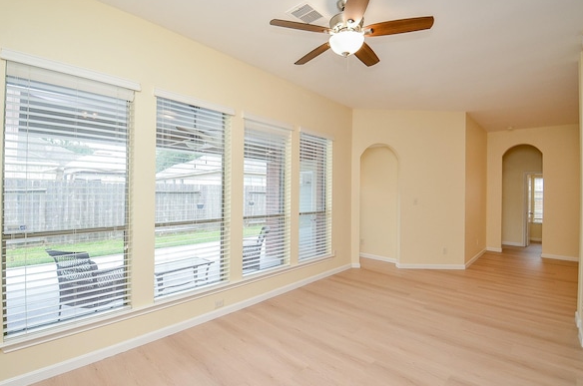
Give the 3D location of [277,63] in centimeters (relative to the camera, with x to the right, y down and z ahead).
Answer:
(-18, -155, 335)

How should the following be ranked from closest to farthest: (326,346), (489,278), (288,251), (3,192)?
(3,192), (326,346), (288,251), (489,278)

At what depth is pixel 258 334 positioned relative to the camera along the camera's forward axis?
8.86 ft

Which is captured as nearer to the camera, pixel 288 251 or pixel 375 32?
pixel 375 32

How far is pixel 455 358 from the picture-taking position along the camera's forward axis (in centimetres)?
235

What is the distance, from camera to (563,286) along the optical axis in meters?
4.27

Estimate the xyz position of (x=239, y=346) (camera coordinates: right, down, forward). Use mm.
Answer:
(-480, 1401, 2480)

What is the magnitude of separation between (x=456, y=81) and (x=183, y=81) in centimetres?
351

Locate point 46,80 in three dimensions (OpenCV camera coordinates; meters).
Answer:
(-1.86, -0.85, 2.08)

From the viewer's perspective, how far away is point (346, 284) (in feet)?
14.0

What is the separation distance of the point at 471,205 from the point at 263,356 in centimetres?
534

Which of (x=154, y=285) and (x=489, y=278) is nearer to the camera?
(x=154, y=285)

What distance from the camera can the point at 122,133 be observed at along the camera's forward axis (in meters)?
2.45

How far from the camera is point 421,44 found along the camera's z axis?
290 cm

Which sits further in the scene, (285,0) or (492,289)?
(492,289)

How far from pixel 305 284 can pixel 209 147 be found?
2498 mm

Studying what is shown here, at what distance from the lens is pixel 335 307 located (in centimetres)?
339

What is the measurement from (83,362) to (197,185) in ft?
5.79

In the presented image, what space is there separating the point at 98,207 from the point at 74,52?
1247 mm

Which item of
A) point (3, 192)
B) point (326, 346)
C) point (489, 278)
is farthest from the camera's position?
point (489, 278)

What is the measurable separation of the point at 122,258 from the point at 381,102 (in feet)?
14.4

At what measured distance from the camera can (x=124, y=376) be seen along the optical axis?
6.71ft

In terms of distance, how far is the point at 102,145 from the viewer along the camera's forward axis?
234cm
